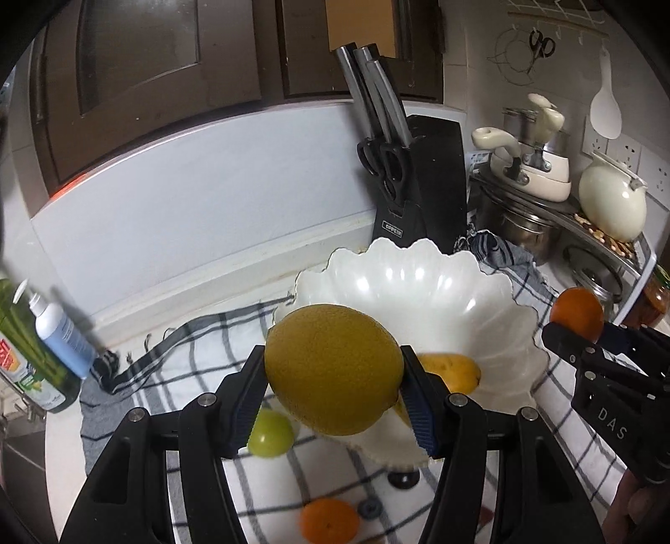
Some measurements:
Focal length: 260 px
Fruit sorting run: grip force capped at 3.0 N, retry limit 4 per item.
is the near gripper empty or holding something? Holding a large yellow fruit
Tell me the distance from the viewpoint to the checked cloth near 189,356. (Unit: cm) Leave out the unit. 29.5
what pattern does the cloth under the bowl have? It has dark grey checked lines on white.
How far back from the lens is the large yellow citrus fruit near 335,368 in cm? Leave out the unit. 8.4
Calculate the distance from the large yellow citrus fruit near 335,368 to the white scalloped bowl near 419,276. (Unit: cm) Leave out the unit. 28.0
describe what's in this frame A gripper holds a large yellow fruit over a kitchen counter with a white bowl, a patterned cloth, other fruit, a black knife block and some pots.
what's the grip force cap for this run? The grip force is capped at 3.0 N.
